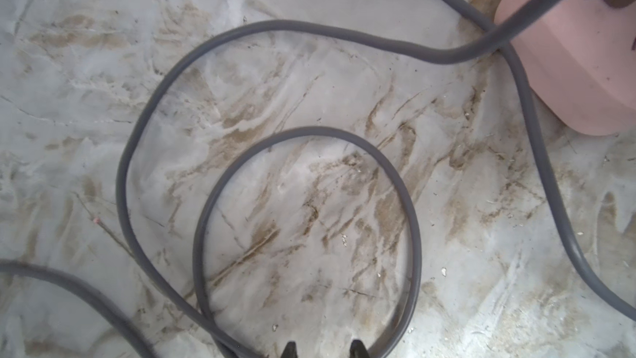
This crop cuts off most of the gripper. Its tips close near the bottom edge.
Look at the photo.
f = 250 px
To line the gripper up with the pink power strip near (599,54), it needs to move 13 cm right.
Relative to where the jaws point in the wrist view, the pink power strip near (599,54) is 10 cm up.
The approach depth from the fingertips to the pink power strip near (599,54) is about 7 cm.
